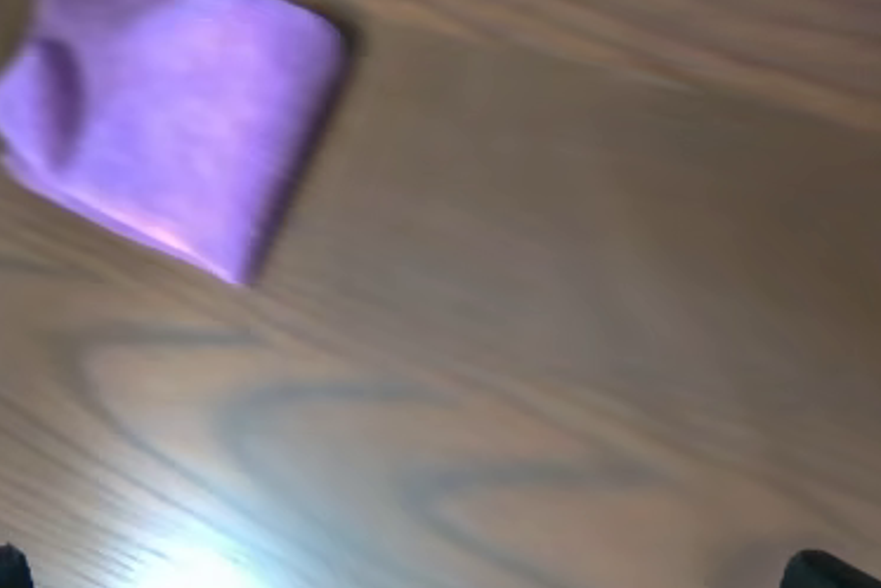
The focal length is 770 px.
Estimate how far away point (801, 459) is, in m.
0.330
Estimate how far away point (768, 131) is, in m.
0.362
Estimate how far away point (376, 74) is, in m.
0.402
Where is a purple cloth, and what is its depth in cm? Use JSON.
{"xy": [157, 95], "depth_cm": 37.7}
